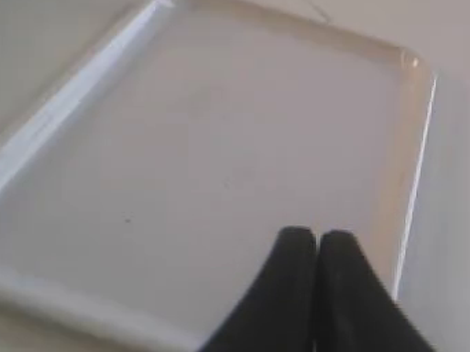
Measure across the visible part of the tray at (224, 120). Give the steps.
Real span ≈ 21.0 cm
Edge pixels: (14, 124), (406, 238)
Apparent span = √((406 − 14)² + (238 − 124)²) = 408 px
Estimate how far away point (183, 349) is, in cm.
27.6
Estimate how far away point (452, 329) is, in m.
0.307
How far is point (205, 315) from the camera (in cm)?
29.1
